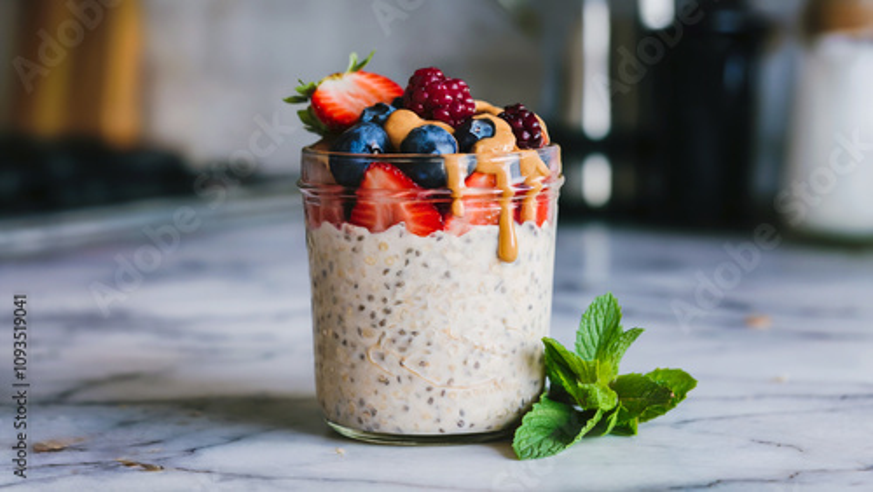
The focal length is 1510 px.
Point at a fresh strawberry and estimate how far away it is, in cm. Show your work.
Pixel: (343, 96)
Edges: (297, 114), (390, 79)
Size in the image = √((390 - 297)² + (114 - 79)²) = 99 px
Actual size ≈ 3.1 cm
Distance = focal length · actual size / size in the image = 1510 · 3.1 / 99 = 47.3 cm
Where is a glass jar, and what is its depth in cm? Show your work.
Pixel: (428, 295)
Edges: (411, 442), (446, 156)
Size in the image = √((446 - 411)² + (442 - 156)²) = 288 px
Actual size ≈ 8.8 cm
Distance = focal length · actual size / size in the image = 1510 · 8.8 / 288 = 46.1 cm
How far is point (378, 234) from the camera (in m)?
0.46
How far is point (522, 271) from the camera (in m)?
0.47
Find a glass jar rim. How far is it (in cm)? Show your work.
Pixel: (421, 156)
Edges: (304, 154), (559, 150)
Size in the image = √((559 - 304)² + (154 - 150)²) = 255 px
Actual size ≈ 7.9 cm
Distance = focal length · actual size / size in the image = 1510 · 7.9 / 255 = 46.8 cm
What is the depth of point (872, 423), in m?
0.50
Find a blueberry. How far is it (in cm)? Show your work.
Pixel: (357, 145)
Edges: (337, 182), (376, 124)
Size in the image = √((376 - 337)² + (182 - 124)²) = 70 px
Actual size ≈ 2.1 cm
Distance = focal length · actual size / size in the image = 1510 · 2.1 / 70 = 45.3 cm
